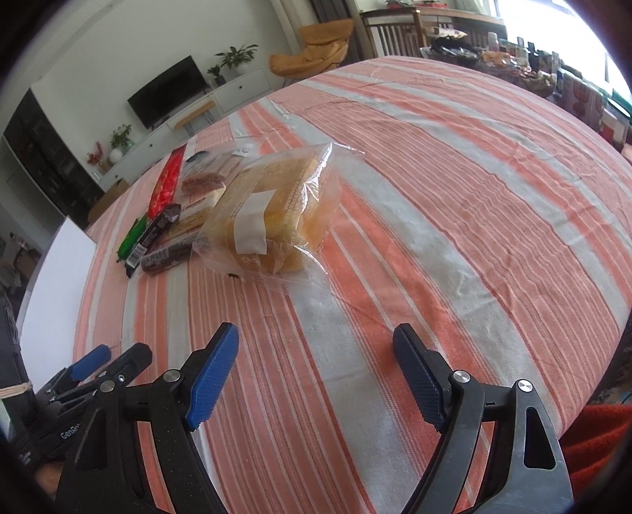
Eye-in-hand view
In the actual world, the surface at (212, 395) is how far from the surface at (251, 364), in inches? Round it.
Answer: About 2 inches.
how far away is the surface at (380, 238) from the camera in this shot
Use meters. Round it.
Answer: 0.16 meters or so.
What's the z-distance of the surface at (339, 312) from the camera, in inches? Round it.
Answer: 5 inches.
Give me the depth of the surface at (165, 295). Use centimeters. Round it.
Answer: Around 20 centimeters.
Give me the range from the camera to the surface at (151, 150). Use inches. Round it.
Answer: 82 inches or so.
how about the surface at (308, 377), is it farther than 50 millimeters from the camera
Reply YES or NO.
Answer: YES
